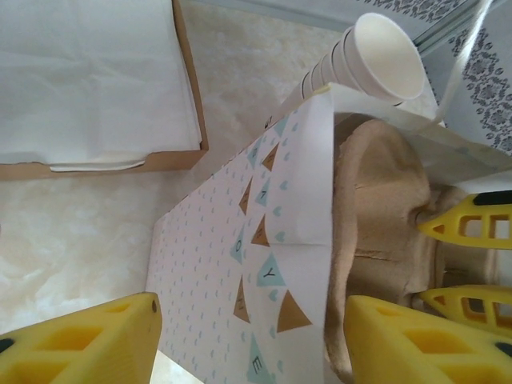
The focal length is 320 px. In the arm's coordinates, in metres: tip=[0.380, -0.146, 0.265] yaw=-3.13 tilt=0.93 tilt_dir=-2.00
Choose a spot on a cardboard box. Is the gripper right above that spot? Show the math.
Cardboard box: pixel (174, 160)
Spot straight below the gripper: (124, 309)
Error right in the image ≈ 0.025 m
Error up in the image ≈ 0.147 m
Image right, in the arm's axes = (cos(yaw), sin(yaw)) = (cos(-3.13), sin(-3.13)) = (-1.000, -0.012)
Image up, in the arm's axes = (-sin(yaw), cos(yaw)) = (0.012, -1.000)
Move = error right × image right + error up × image up = 0.025 × (-1.000, -0.012) + 0.147 × (0.012, -1.000) = (-0.023, -0.147) m
Goal = tip + move = (0.380, -0.146) + (-0.023, -0.147) = (0.357, -0.293) m
Distance to move = √((-0.023)² + (-0.147)²) = 0.149 m
Lined up (within 0.02 m)? 0.149 ≥ 0.02, so no
